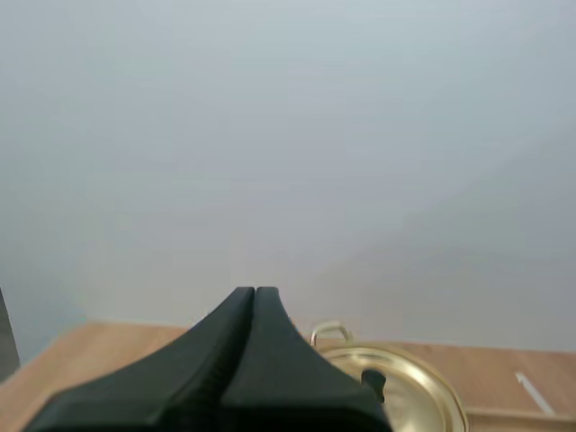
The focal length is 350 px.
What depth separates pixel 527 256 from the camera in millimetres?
495

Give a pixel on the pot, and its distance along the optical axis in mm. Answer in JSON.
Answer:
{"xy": [400, 388], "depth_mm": 351}

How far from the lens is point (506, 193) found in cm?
47.0

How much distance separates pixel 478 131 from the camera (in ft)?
1.471

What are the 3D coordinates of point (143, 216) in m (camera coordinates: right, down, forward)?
(-0.218, 0.002, 0.505)

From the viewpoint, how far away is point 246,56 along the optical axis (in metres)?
0.433

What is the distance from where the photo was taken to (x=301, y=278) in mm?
522

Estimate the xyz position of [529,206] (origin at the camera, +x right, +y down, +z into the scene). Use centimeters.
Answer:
(32.1, -1.2, 47.4)

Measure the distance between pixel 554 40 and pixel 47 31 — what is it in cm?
62.2

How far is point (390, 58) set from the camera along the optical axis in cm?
42.7

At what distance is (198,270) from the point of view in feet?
1.728

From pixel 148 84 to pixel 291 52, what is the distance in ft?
0.619

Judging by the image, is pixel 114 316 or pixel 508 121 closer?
pixel 508 121

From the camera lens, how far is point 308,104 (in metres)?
0.447

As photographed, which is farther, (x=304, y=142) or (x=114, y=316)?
(x=114, y=316)

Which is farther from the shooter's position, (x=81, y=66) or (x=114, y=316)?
(x=114, y=316)

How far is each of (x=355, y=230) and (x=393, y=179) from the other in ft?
0.290

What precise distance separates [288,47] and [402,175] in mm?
221
